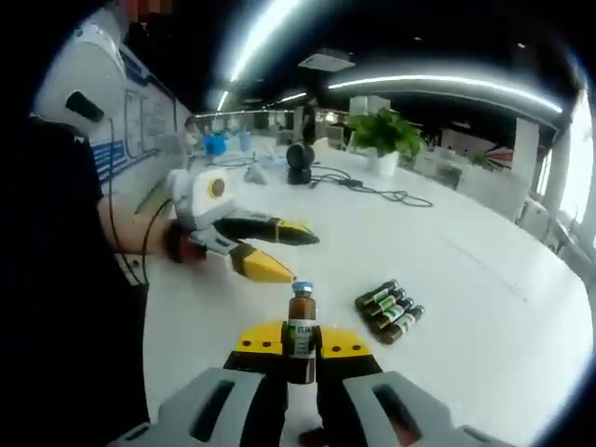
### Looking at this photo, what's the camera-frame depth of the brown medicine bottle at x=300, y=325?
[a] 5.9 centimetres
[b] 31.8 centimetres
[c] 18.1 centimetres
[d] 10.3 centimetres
[d] 10.3 centimetres

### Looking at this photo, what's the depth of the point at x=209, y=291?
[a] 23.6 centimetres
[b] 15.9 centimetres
[a] 23.6 centimetres

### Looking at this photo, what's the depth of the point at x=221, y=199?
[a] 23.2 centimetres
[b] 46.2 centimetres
[a] 23.2 centimetres

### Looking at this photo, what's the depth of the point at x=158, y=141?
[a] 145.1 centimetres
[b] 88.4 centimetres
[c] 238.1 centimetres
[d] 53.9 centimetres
[c] 238.1 centimetres

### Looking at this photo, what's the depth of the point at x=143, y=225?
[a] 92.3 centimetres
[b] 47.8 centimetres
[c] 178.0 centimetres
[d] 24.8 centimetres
[d] 24.8 centimetres

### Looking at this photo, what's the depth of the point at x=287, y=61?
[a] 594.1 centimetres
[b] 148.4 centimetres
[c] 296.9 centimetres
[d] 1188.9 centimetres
[c] 296.9 centimetres

